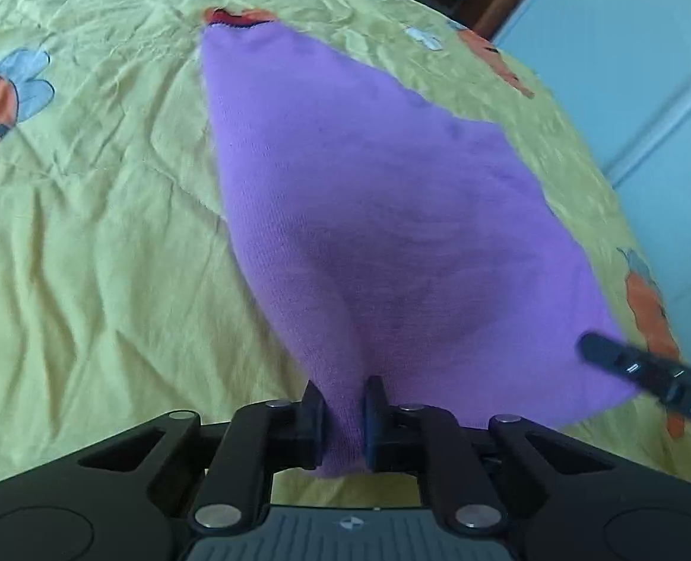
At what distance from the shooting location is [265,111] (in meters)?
0.237

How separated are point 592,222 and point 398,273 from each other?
1.040 ft

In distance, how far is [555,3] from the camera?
1.015 m

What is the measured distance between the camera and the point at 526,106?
52.3 cm

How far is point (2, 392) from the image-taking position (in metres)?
0.122

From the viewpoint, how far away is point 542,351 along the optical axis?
20.4 cm

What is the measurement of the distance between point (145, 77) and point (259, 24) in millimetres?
118

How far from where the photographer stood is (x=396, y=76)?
38.6cm

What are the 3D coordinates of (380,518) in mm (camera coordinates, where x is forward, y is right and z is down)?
(61, 5, 36)

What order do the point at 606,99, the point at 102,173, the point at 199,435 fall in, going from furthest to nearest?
1. the point at 606,99
2. the point at 102,173
3. the point at 199,435

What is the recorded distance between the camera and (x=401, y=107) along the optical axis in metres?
0.304

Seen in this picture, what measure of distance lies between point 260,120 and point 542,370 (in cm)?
19.8

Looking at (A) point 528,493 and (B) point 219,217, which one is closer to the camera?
(A) point 528,493

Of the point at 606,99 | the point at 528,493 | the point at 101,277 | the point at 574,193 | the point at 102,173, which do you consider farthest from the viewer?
the point at 606,99

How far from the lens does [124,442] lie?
0.078m

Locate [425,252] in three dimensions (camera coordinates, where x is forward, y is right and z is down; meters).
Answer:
(0.217, 0.040, -0.014)

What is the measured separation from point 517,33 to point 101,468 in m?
1.492

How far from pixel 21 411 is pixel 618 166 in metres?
0.958

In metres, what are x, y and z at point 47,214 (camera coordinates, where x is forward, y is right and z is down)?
(0.166, -0.135, -0.030)

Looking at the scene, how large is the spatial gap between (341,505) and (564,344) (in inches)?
5.35

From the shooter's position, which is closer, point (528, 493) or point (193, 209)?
point (528, 493)

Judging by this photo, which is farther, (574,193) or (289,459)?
(574,193)

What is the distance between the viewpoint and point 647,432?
266mm
